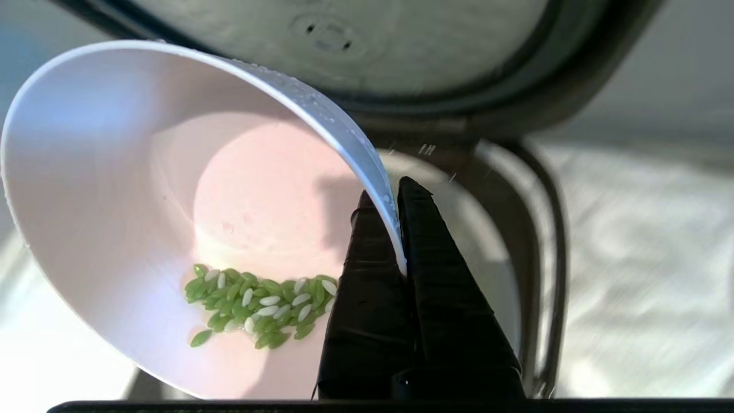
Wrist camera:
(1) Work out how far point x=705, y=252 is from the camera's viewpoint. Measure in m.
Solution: 0.304 m
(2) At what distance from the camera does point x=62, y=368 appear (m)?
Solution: 0.429 m
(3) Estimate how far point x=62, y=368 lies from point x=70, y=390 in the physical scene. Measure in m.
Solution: 0.031 m
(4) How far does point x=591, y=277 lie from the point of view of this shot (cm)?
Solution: 32.1 cm
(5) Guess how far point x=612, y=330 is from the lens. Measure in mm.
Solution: 304 mm
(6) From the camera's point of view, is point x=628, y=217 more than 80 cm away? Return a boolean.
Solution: false
